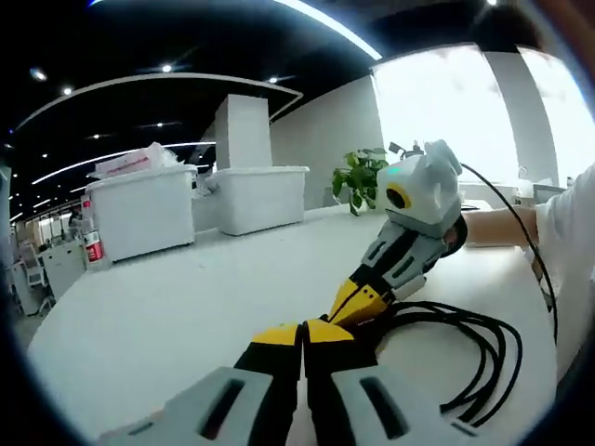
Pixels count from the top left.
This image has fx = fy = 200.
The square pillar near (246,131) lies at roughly 8.6ft from the camera.
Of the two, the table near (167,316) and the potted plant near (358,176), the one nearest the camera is the table.
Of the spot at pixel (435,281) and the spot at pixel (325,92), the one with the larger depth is the spot at pixel (325,92).
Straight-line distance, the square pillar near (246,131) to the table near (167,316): 9.7ft.
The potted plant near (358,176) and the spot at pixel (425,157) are 2.3ft apart.
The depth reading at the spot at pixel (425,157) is 0.4ft.
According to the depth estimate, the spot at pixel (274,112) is 12.0ft from the camera.
